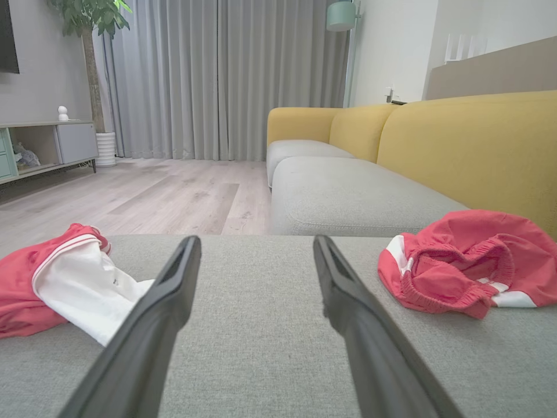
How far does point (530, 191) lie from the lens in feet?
2.420

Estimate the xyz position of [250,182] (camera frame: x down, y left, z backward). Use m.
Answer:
(-0.243, 0.253, -2.578)

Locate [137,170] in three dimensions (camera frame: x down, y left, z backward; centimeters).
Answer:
(-40.9, 148.5, -289.7)

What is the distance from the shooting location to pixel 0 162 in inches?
63.25

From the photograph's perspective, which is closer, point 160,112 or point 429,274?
point 429,274

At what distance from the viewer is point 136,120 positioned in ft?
11.610

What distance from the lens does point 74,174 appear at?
2.595m

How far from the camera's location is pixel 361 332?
69 mm

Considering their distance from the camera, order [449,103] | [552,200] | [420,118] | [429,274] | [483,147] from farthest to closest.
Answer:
[420,118] > [449,103] > [483,147] > [552,200] > [429,274]

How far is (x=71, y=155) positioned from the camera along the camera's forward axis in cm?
227.0

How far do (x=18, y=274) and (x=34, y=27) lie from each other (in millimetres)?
3116

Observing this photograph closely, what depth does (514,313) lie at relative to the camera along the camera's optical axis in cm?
30.4

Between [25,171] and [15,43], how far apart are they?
3.570 ft

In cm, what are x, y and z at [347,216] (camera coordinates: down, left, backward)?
(2.0, -16.8, -71.0)

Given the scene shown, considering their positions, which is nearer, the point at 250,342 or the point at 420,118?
the point at 250,342

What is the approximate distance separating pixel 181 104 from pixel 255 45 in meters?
1.134

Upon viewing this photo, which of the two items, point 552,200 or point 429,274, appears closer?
point 429,274

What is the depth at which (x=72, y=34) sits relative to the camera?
2698 mm

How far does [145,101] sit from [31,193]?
1.999m

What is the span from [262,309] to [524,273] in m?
0.309

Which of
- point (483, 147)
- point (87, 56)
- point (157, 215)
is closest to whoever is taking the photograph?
point (483, 147)

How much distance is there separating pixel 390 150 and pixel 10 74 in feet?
9.222

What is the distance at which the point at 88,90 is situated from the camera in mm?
3021
